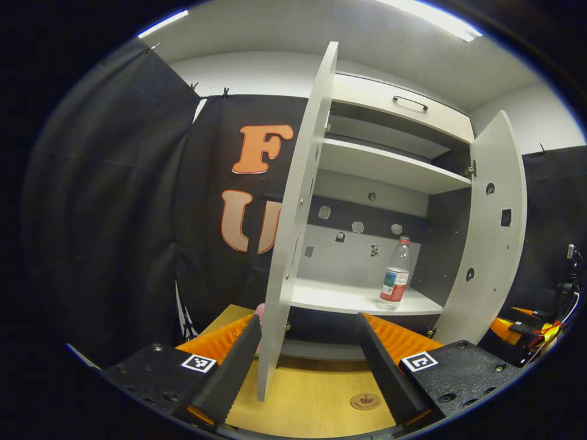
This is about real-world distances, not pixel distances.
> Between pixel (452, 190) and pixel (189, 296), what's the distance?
128.3 centimetres
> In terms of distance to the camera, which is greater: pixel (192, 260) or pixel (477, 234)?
pixel (192, 260)
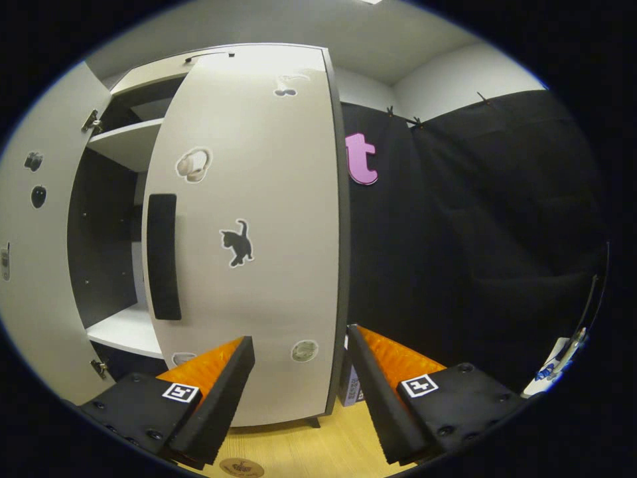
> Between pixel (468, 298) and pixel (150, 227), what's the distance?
104.6 centimetres
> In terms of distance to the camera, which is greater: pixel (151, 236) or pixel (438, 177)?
pixel (438, 177)
